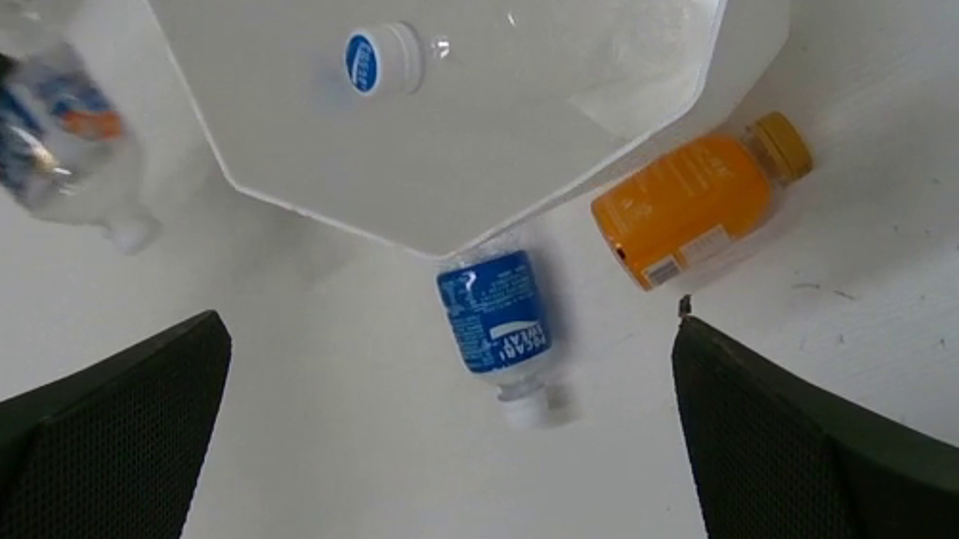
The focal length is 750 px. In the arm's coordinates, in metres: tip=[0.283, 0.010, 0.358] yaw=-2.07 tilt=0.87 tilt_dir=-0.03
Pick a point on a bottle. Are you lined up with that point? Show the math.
Bottle: pixel (698, 199)
Where the gripper would land if lowered vertically: (724, 214)
Offset right in the picture ≈ -0.013 m
Offset up in the picture ≈ 0.008 m
Picture right, in the arm's axes = (cos(yaw), sin(yaw)) = (cos(-2.07), sin(-2.07)) = (-0.479, -0.878)
Picture up, in the arm's axes = (-sin(yaw), cos(yaw)) = (0.878, -0.479)
Move = offset right × picture right + offset up × picture up = -0.013 × (-0.479, -0.878) + 0.008 × (0.878, -0.479) = (0.013, 0.008) m
New position = tip + move = (0.283, 0.010) + (0.013, 0.008) = (0.296, 0.018) m
Length of the move = √(0.013² + 0.008²) = 0.015 m
Lined up (within 0.02 m)? 0.015 < 0.02, so yes
